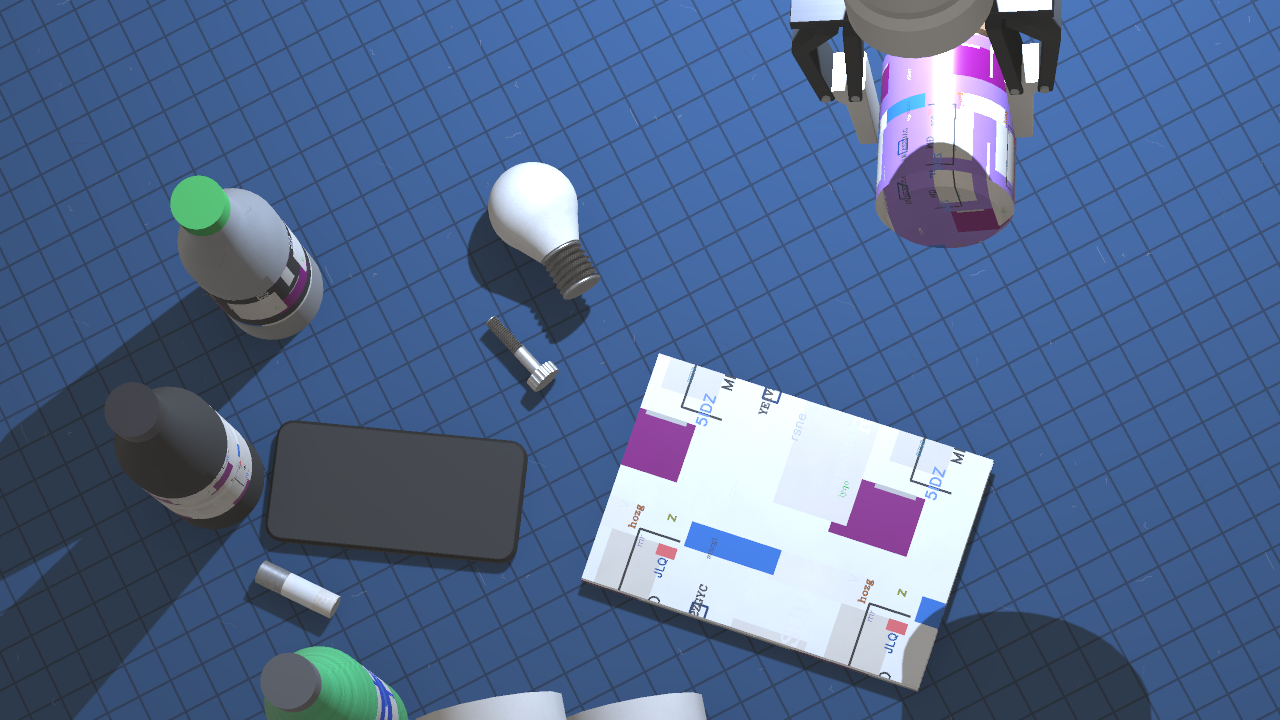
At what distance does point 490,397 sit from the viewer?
8.153 feet

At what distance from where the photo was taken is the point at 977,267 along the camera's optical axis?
247.3 centimetres

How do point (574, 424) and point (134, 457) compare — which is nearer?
point (134, 457)

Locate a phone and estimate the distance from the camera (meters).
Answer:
[396, 491], 2.471 meters

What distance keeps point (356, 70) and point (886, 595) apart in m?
0.452

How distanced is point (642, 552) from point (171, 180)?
1.204 feet

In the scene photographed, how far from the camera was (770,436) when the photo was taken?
245.5cm

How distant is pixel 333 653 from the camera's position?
231.5cm

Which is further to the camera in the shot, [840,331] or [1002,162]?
[840,331]

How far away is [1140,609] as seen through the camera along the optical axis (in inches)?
95.49

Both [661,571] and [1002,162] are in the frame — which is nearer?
[1002,162]

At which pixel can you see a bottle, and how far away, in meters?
[184,454], 2.327 meters

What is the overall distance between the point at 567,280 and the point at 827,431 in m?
0.175

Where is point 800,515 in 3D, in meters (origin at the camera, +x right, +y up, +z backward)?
(0.093, -0.090, -2.445)

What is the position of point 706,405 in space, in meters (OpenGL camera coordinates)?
(0.039, -0.027, -2.462)

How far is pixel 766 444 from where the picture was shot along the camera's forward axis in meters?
2.455

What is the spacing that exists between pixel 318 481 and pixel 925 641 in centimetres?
36.9

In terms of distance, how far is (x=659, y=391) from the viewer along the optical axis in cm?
246.7

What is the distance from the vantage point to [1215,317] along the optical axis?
245.4cm
